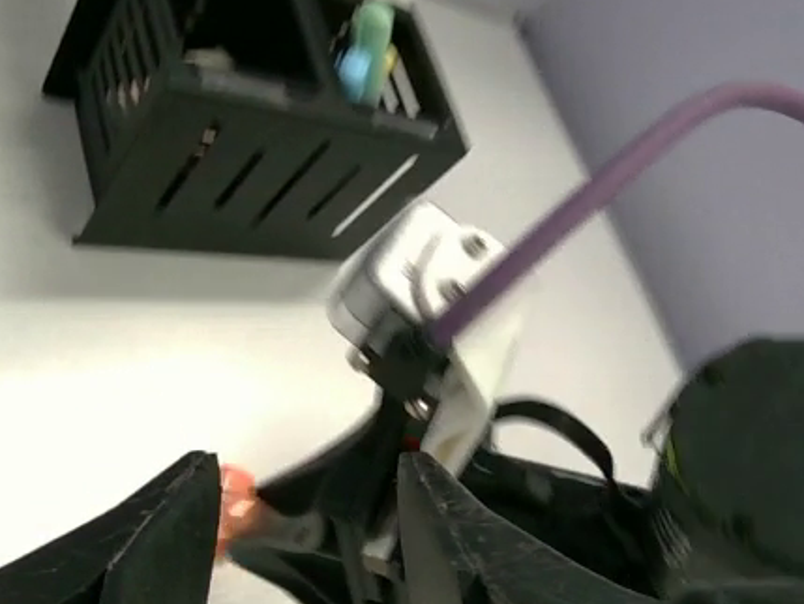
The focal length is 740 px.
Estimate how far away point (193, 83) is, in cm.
30.5
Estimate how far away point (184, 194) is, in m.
0.37
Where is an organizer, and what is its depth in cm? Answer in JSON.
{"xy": [223, 137], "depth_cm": 33.9}
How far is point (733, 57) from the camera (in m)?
0.72
